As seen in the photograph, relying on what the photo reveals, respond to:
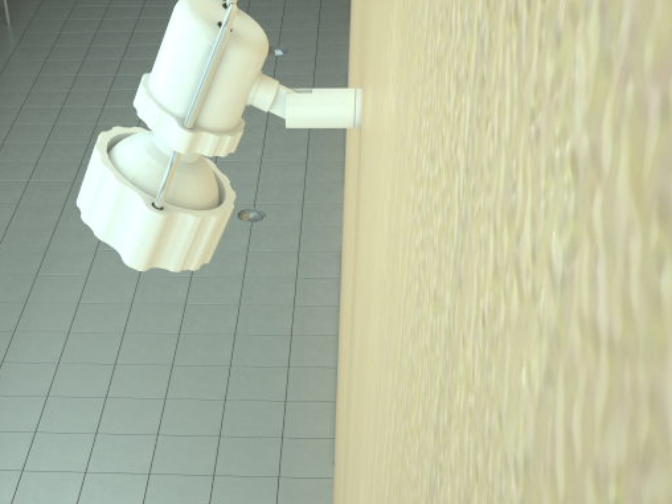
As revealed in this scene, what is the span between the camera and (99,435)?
579 centimetres

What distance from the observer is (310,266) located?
736cm

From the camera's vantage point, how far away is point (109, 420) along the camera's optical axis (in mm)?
5914

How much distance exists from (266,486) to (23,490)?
3.94 feet

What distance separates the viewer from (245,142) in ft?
29.4

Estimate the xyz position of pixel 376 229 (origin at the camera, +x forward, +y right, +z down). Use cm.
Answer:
(40, 1, -1)

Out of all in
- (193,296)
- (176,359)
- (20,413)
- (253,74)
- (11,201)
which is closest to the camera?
(253,74)

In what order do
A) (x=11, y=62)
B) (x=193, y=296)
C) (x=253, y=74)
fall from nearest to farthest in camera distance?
(x=253, y=74), (x=193, y=296), (x=11, y=62)

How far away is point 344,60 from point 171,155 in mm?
9531

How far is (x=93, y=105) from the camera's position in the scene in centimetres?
956

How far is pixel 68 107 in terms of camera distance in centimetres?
951

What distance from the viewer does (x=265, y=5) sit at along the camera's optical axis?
11.5 m

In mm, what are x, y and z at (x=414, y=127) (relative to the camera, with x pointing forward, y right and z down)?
(211, 13, -19)

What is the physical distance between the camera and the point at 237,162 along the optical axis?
341 inches

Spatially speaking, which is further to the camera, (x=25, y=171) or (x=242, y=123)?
(x=25, y=171)

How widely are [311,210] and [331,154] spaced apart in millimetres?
876

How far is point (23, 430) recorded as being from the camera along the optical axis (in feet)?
19.1

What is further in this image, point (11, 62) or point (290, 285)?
point (11, 62)

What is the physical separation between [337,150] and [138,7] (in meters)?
3.54

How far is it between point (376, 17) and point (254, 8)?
36.4 ft

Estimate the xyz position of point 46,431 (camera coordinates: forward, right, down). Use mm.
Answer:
(5811, -1492, 869)

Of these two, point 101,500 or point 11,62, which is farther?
point 11,62

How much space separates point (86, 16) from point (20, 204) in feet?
12.0
